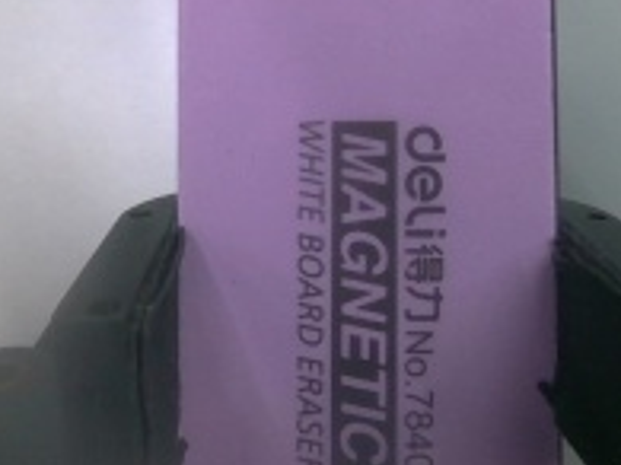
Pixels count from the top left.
**Is the gap between the camera and the point at (151, 78) smaller than 10 centimetres? Format: JSON**
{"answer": false}

**What is the Euclidean distance between the eraser at (364, 253) and the point at (151, 78)? Answer in centimeters. Format: JSON**
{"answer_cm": 15.6}

**Tell me if the eraser at (364, 253) is nearer to the camera than 12 centimetres. Format: JSON**
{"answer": true}

**Say how far the point at (613, 132) is from the point at (285, 62). Answer in centimeters. Format: JSON**
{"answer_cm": 8.2}

**What is the distance between the camera and the point at (221, 122)? Answer in centimeters. Format: JSON**
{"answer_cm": 8.0}

**What's the distance from my viewpoint to the point at (230, 65)? Answer in centimeters. Format: JSON**
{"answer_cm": 8.0}

**Is the separation between the point at (530, 138) and the camera under 15 centimetres? Format: JSON**
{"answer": true}

